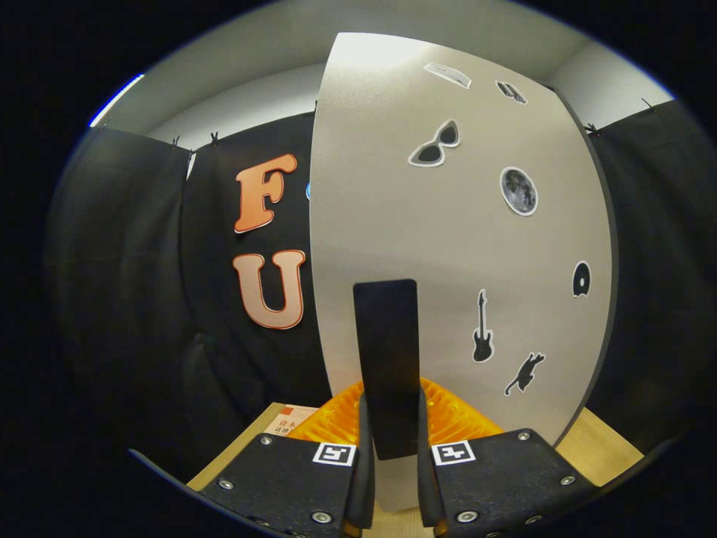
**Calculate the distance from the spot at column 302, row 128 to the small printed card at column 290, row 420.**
Looks like 109.6 centimeters.

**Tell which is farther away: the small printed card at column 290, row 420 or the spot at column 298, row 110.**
The spot at column 298, row 110 sits farther back.

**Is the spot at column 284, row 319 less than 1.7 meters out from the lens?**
yep

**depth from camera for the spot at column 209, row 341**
Approximately 78.4 centimeters.

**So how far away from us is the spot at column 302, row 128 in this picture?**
77.1 centimeters from the camera.

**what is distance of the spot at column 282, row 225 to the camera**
I'd say 75.9 centimeters.

